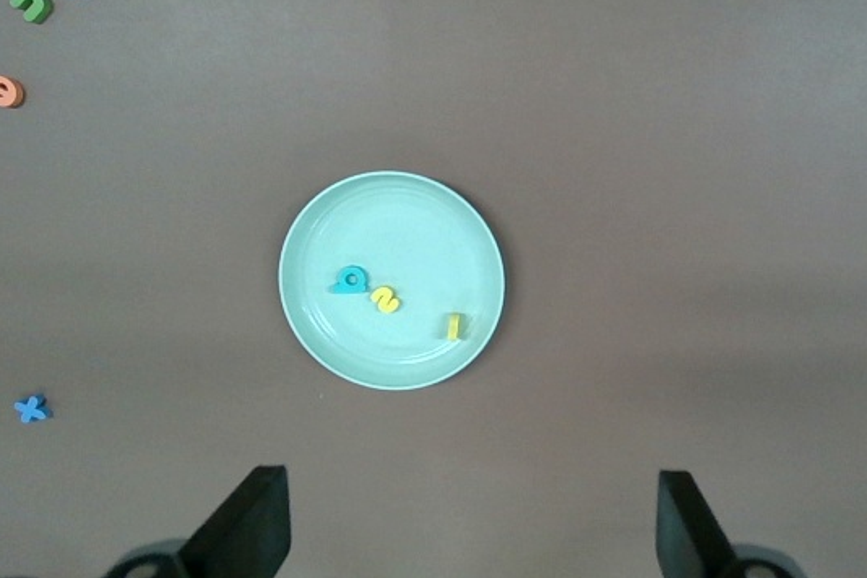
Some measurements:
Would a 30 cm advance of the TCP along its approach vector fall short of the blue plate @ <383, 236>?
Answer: yep
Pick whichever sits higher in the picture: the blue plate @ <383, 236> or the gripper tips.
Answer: the blue plate @ <383, 236>
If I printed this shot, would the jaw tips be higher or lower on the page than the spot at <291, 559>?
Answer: higher
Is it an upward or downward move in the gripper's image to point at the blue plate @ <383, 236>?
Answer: up
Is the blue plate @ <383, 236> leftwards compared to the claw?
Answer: yep
